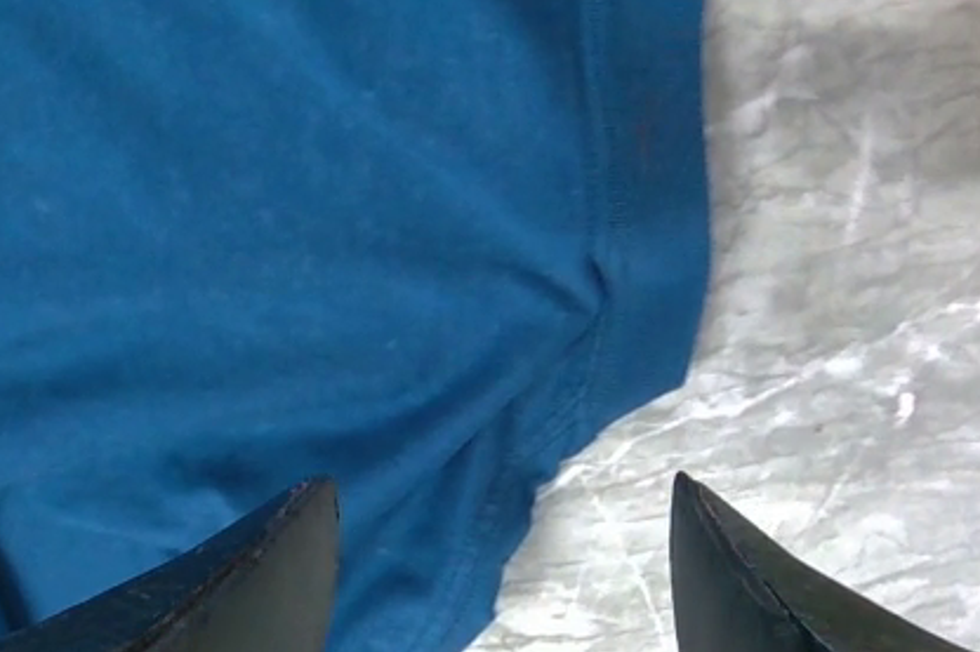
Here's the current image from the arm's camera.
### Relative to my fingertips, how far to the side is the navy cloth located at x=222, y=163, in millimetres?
From here, 66 mm left.

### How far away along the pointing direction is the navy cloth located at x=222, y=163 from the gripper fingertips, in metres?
The navy cloth located at x=222, y=163: 0.091 m.

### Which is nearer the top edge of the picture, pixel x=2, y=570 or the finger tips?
The finger tips are closer to the top edge than pixel x=2, y=570.

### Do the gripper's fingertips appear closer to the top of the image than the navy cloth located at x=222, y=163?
No.

